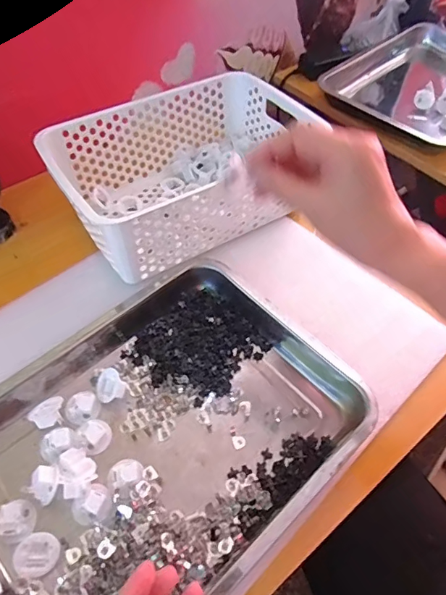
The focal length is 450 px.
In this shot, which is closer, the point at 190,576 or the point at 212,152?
the point at 190,576

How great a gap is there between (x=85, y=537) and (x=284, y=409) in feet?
0.73

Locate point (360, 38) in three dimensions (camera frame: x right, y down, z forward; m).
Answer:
(0.287, -0.543, 0.931)

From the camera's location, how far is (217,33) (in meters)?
0.74

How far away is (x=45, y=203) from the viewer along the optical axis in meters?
0.66

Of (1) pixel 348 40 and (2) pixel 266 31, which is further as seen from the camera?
(1) pixel 348 40

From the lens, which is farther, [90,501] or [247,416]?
[247,416]

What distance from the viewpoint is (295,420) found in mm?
465

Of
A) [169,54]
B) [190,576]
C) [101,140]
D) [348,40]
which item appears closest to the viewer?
[190,576]

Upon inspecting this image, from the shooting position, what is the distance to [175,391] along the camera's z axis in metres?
0.48

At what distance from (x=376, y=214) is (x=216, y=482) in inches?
11.16

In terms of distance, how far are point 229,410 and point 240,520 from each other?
0.348 ft

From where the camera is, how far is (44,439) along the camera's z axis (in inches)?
17.49

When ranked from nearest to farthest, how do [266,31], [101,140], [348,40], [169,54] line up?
[101,140]
[169,54]
[266,31]
[348,40]

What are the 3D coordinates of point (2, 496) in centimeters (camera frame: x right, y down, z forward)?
(-20.8, 18.8, 42.1)

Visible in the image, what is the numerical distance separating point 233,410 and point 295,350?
0.306ft

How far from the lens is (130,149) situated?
0.65m

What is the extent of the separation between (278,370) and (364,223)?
0.22 meters

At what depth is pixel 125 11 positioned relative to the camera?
0.63m

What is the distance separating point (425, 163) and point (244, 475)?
1.912ft

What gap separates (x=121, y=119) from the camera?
0.62 m

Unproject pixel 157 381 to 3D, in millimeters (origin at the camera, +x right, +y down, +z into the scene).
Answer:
(-71, 91, 483)

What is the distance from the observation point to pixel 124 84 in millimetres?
701
